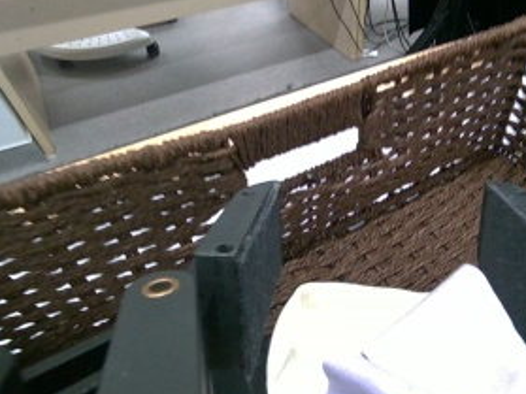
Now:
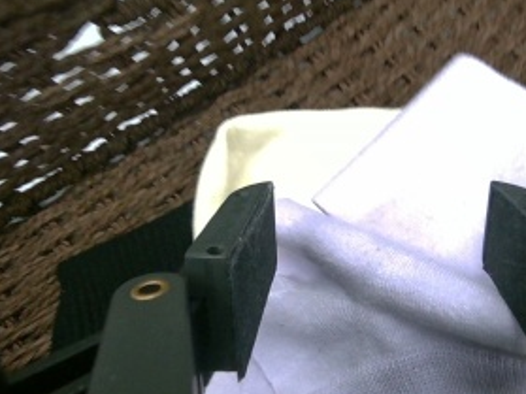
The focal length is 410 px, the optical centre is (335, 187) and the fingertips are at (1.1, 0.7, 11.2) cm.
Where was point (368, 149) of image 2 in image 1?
[402, 320]
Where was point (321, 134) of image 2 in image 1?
[364, 304]
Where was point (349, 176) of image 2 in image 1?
[389, 339]
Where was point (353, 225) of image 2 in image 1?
[392, 372]
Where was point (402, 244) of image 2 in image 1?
[428, 389]
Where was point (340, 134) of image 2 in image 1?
[377, 306]
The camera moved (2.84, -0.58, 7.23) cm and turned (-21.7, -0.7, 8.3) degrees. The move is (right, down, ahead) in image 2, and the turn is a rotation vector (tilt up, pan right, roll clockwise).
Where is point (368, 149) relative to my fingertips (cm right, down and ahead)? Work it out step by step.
Same point in image 1: (402, 320)
Lens distortion: small
Corrected for the turn = (402, 320) rotated by (21.7, 0.7, -8.3) degrees = (411, 150)
Parallax in x = 411 - 368 = 43 px
Pixels from centre = 411 - 335 = 76 px
Depth = (focal length * move right - pixels from centre * move ahead) / parallax = (410 * 2.84 - 76 * 7.23) / 43 = (1164.4 - 549.48) / 43 = 614.92 / 43 = 14.3 cm
Right of the camera = (x - centre x) * depth / focal length = (368 - 335) * 14.3 / 410 = 1.2 cm
Down from the camera = (y - centre y) * depth / focal length = (149 - 187) * 14.3 / 410 = -1.3 cm
From the fingertips = (right, down, depth) - fingertips = (1.2, -1.3, 14.3) - (1.1, 0.7, 11.2) = (0.1, -2.0, 3.1) cm
Between the fingers? no
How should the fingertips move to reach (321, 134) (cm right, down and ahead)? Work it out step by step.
Same point in image 1: (364, 304)
Lens distortion: small
Corrected for the turn = (364, 304) rotated by (21.7, 0.7, -8.3) degrees = (373, 141)
Parallax in x = 373 - 321 = 52 px
Pixels from centre = 373 - 335 = 38 px
Depth = (focal length * move right - pixels from centre * move ahead) / parallax = (410 * 2.84 - 38 * 7.23) / 52 = (1164.4 - 274.74) / 52 = 889.66 / 52 = 17.1 cm
Right of the camera = (x - centre x) * depth / focal length = (321 - 335) * 17.1 / 410 = -0.6 cm
Down from the camera = (y - centre y) * depth / focal length = (134 - 187) * 17.1 / 410 = -2.2 cm
From the fingertips = (right, down, depth) - fingertips = (-0.6, -2.2, 17.1) - (1.1, 0.7, 11.2) = (-1.7, -2.9, 5.9) cm
Between the fingers? no
